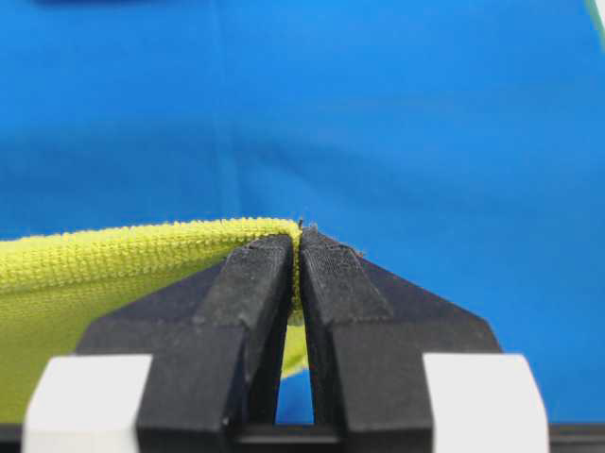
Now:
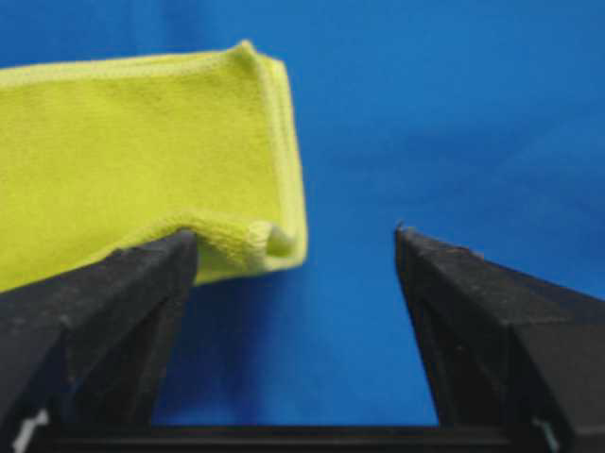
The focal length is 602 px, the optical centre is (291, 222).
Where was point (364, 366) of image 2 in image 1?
out of view
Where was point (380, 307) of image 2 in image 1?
out of view
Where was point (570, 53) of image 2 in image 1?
[552, 312]
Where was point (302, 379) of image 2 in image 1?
out of view
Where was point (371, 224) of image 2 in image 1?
out of view
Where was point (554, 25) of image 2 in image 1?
[538, 286]
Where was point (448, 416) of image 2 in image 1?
on the gripper
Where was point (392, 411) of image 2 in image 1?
out of view
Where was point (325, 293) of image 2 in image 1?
out of view
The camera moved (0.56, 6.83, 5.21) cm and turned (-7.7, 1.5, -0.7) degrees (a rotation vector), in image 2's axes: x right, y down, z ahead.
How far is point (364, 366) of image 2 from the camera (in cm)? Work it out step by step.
Match in image 1: out of view, so can't triangulate
Estimated depth ≈ 18.8 cm
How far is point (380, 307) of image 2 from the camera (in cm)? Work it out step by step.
Match in image 1: out of view, so can't triangulate
Estimated depth ≈ 19.4 cm
